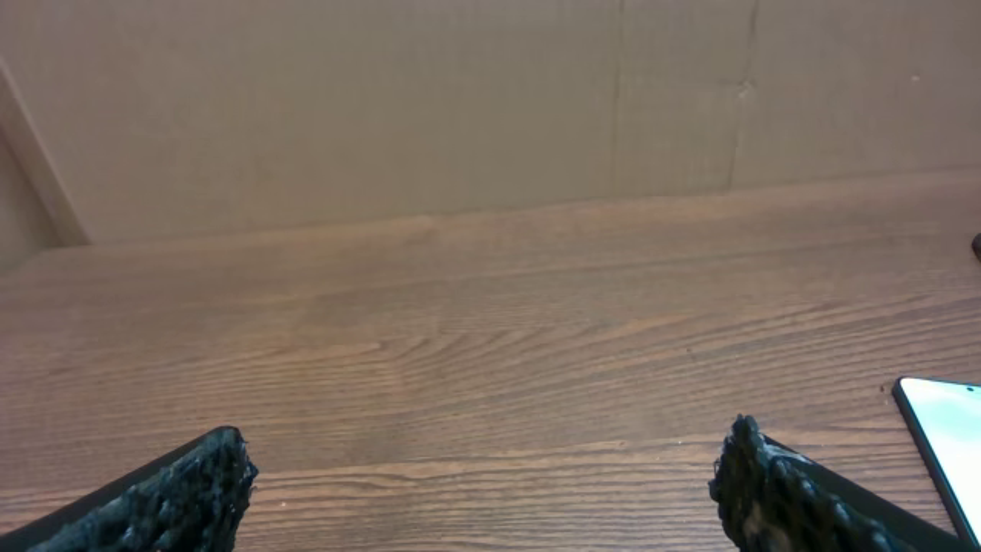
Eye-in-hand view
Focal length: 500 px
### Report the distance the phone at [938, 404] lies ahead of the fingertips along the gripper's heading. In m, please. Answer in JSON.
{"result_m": 0.157}

